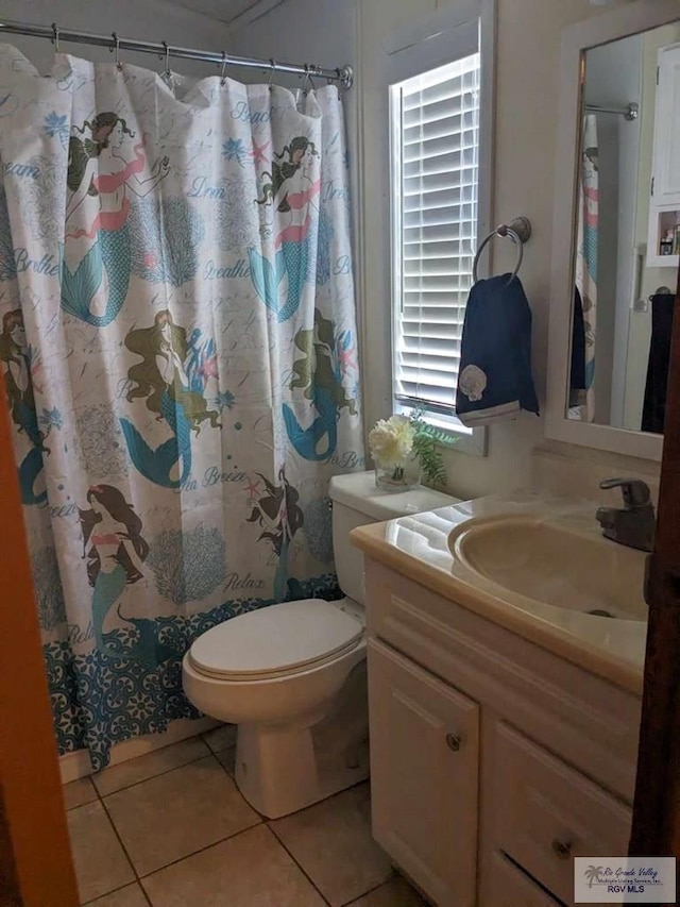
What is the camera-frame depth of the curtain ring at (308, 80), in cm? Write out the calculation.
Edge pixels: (307, 63), (306, 93)
Actual size across the line of sight ≈ 9.5 cm
Apparent size = √((307 − 306)² + (93 − 63)²) = 30 px
Focal length ≈ 700 px
Depth = focal length × actual size ÷ apparent size = 700 × 9.5 ÷ 30 = 221.7 cm
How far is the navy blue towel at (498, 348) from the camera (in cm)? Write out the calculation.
Edge pixels: (487, 277), (499, 414)
Actual size across the line of sight ≈ 31.1 cm
Apparent size = √((499 − 487)² + (414 − 277)²) = 138 px
Depth = focal length × actual size ÷ apparent size = 700 × 31.1 ÷ 138 = 157.8 cm
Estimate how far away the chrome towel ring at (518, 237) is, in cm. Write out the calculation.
Edge pixels: (527, 217), (473, 283)
Actual size across the line of sight ≈ 19.3 cm
Apparent size = √((527 − 473)² + (283 − 217)²) = 85 px
Depth = focal length × actual size ÷ apparent size = 700 × 19.3 ÷ 85 = 158.9 cm
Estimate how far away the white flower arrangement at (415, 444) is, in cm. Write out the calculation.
Edge pixels: (368, 441), (453, 441)
Actual size across the line of sight ≈ 23.6 cm
Apparent size = 453 − 368 = 85 px
Depth = focal length × actual size ÷ apparent size = 700 × 23.6 ÷ 85 = 194.4 cm
